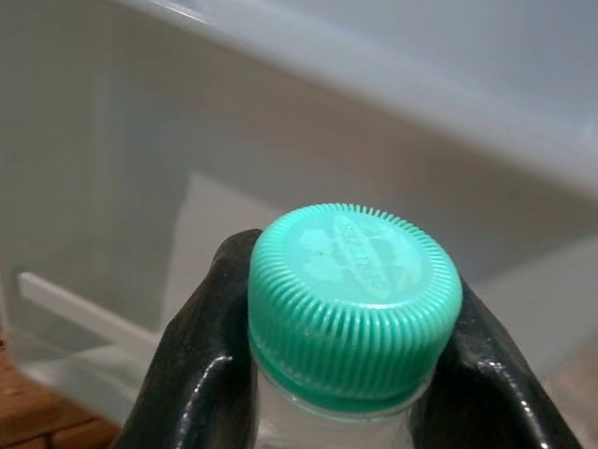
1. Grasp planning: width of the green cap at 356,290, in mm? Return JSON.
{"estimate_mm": 33}
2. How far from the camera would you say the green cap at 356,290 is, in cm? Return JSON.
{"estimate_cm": 5.7}
